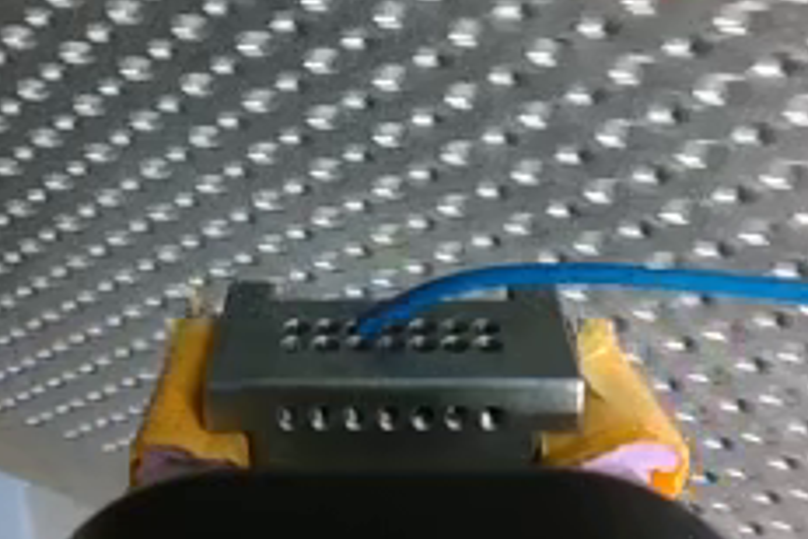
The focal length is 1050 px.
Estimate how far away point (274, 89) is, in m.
0.298
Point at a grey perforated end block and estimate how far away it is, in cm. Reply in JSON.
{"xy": [435, 397], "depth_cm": 11.4}
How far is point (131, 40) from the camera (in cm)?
30.4
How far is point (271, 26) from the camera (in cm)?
28.3
